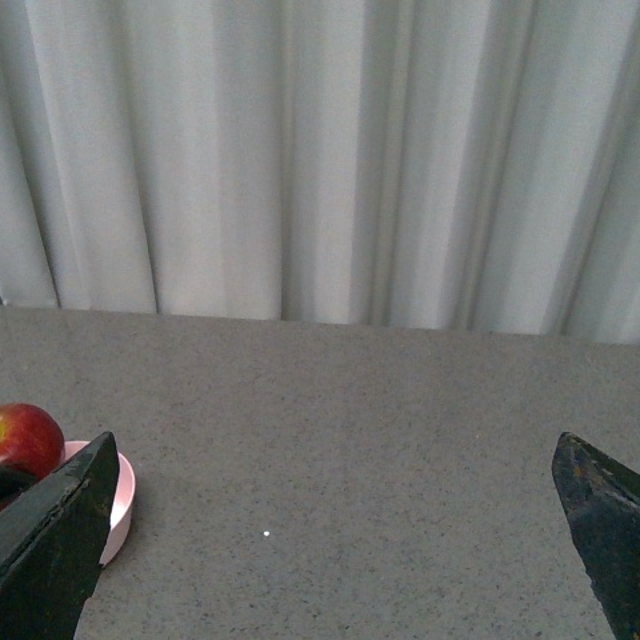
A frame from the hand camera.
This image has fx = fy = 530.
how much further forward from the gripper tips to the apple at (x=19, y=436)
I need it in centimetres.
20.0 centimetres
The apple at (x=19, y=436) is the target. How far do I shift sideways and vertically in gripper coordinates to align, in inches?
left 7.5 inches, then down 7.0 inches
